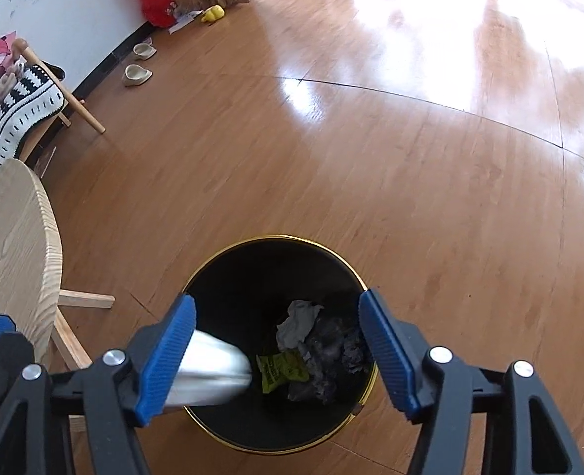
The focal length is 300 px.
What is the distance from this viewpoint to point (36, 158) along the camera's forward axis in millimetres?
1371

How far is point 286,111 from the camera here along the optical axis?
0.812 meters

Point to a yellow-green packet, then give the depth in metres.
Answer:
(282, 370), 0.470 metres

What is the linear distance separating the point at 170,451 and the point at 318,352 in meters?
0.404

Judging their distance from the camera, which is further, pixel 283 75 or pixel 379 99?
pixel 283 75

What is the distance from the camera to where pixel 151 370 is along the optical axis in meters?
0.071

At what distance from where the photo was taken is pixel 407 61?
777 millimetres

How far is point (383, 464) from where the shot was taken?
395 millimetres

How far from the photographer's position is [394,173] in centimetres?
62.8

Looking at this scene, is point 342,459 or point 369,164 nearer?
point 342,459

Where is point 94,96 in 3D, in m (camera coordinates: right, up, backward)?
(-1.227, 0.869, -1.444)

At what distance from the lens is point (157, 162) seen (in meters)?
0.888

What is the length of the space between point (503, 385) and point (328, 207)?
58.5cm

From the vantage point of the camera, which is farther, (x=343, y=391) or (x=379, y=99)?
(x=379, y=99)

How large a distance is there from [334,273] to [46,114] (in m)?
1.220

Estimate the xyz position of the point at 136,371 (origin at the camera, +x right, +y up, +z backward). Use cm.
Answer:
(-4.3, -3.8, -7.0)

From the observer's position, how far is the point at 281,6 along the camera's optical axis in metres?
1.204

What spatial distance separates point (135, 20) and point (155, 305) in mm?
2054
